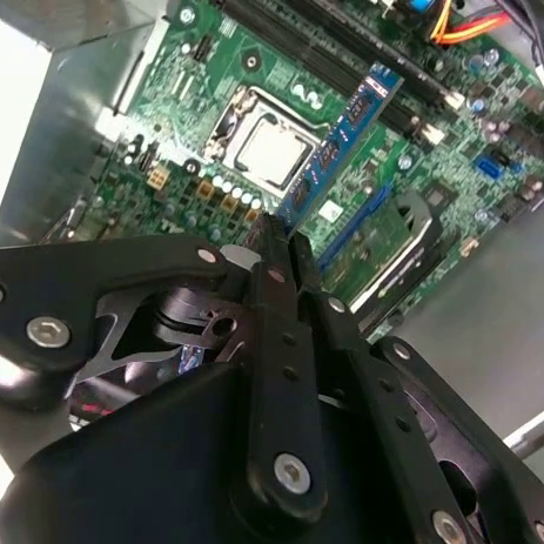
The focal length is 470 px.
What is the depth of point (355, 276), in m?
0.278
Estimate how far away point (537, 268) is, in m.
0.271
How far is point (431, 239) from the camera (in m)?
0.249
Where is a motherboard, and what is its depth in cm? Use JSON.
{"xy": [241, 88], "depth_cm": 27.4}
